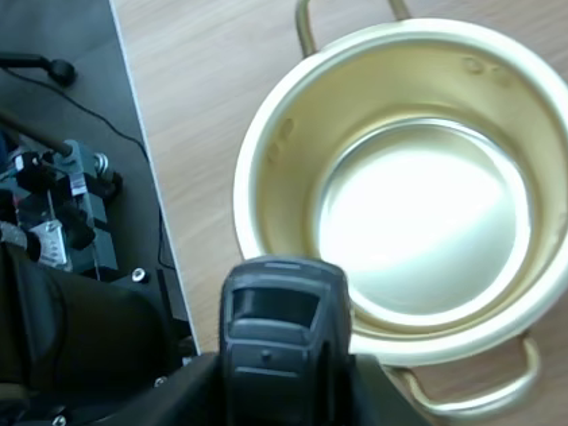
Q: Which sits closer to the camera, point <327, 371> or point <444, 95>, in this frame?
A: Point <327, 371>, it seems.
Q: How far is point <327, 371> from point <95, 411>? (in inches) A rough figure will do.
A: About 9 inches, straight-line.
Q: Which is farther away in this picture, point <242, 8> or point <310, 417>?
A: Point <242, 8>, by depth.
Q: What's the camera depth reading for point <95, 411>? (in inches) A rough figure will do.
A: Somewhere near 11 inches.
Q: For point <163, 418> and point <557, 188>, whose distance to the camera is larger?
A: Point <557, 188>, I'd say.
